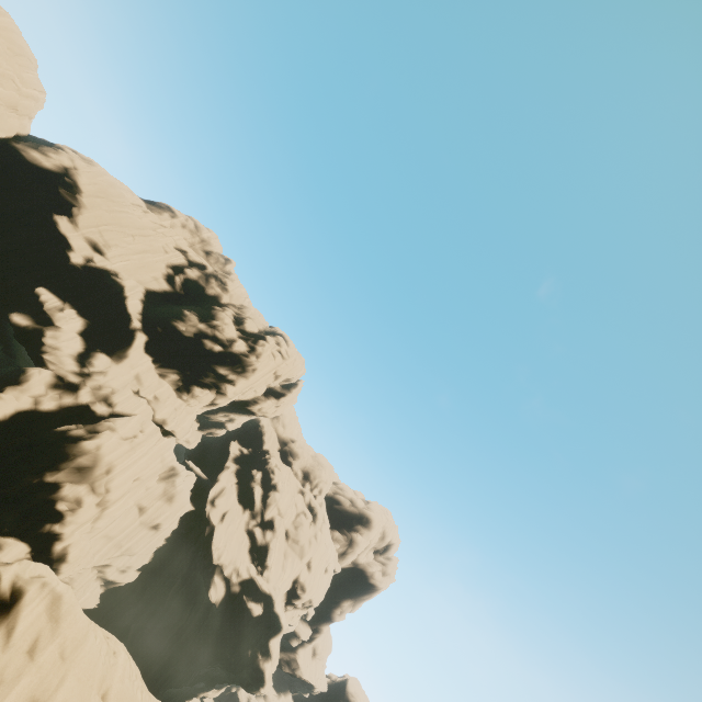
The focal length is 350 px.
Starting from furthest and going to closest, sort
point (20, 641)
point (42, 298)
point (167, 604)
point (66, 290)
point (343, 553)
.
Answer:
point (343, 553) → point (167, 604) → point (66, 290) → point (42, 298) → point (20, 641)

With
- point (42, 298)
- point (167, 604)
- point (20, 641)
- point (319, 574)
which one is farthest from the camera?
point (319, 574)

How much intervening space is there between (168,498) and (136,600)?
394 inches

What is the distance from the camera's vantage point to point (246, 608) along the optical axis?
131 feet

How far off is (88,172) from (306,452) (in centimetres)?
5564

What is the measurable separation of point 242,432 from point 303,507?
667 inches

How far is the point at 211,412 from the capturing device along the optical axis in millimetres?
49406

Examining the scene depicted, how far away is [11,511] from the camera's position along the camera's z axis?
92.1 ft

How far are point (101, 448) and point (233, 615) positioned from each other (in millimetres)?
25337

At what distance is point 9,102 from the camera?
110 ft

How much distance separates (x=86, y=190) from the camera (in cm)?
3762

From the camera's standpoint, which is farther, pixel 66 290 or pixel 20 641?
pixel 66 290

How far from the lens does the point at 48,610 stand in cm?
984

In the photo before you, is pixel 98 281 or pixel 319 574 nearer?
pixel 98 281

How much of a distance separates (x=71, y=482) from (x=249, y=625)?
24.8 m

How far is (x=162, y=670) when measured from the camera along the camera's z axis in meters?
35.8

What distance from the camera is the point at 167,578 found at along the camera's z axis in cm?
3912

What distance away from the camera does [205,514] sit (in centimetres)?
4469

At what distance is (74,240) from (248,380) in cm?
2300

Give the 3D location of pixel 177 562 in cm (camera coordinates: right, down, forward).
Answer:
(-2003, 2433, 4044)

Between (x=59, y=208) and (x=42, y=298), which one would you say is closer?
(x=42, y=298)

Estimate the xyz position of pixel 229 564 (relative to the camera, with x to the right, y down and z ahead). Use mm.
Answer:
(-14438, 25414, 41812)

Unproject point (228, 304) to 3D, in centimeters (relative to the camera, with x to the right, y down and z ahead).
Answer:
(-1710, -652, 4906)
